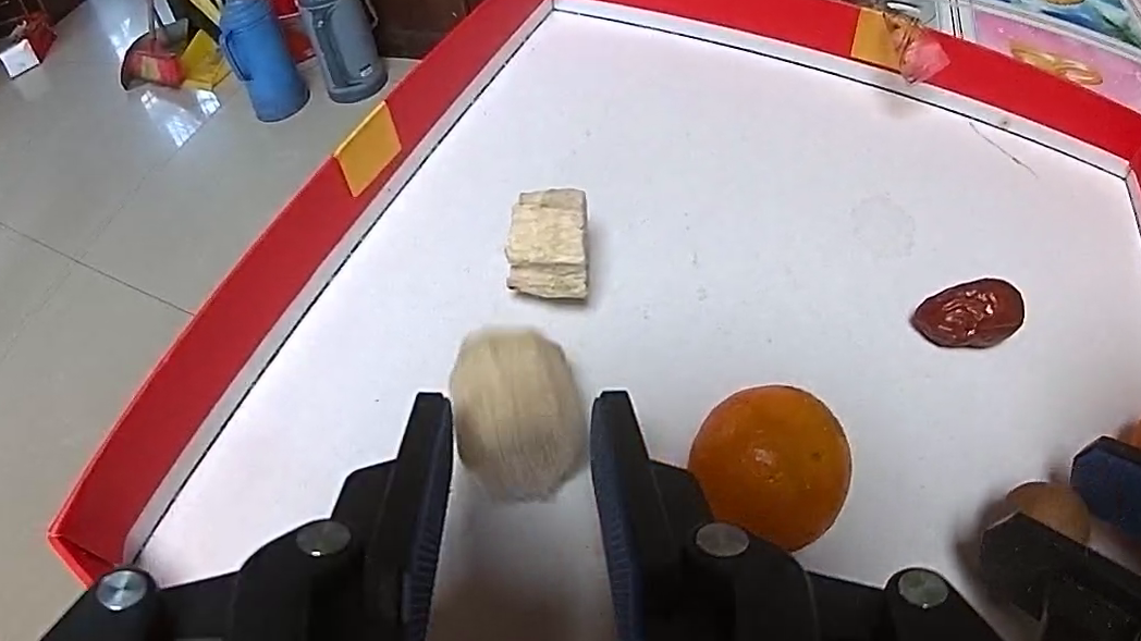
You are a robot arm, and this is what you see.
Query: Would the pale beige chunk located at (544,243) go between two walls 2 in apart?
Result: Yes
Query: Tell me the distance from the viewpoint to the orange located at (769,459). Give it in inches. Just the number.
Result: 4.3
Query: Not the pixel distance, the real one: how far is the red-rimmed white tray located at (781,194) from the orange located at (769,459) (inches)? Just the number.
Result: 4.0
